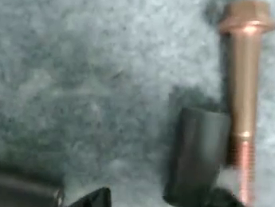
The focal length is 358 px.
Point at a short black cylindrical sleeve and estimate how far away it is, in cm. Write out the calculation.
Location: (198, 157)
Opposite edges: (171, 154), (223, 164)
Span in the image = sqrt((223 - 171)^2 + (164 - 154)^2) = 53 px
Real span ≈ 1.8 cm
Depth = focal length * real span / span in the image = 358 * 1.8 / 53 = 12.2 cm
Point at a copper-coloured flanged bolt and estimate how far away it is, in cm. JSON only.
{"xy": [244, 76], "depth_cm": 12.3}
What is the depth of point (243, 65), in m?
0.123
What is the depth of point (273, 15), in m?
0.132
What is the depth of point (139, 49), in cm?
13.1
